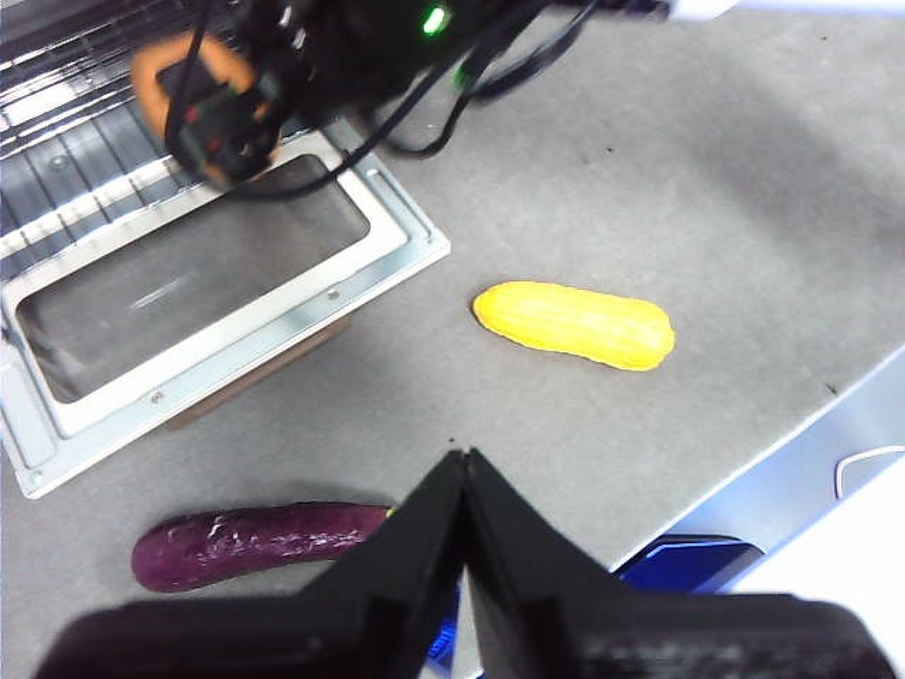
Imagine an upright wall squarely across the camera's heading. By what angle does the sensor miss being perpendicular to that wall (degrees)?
23 degrees

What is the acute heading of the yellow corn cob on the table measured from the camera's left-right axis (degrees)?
12 degrees

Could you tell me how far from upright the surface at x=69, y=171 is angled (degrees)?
62 degrees

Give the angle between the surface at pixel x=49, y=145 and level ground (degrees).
6 degrees

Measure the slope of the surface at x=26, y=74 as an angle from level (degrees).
22 degrees

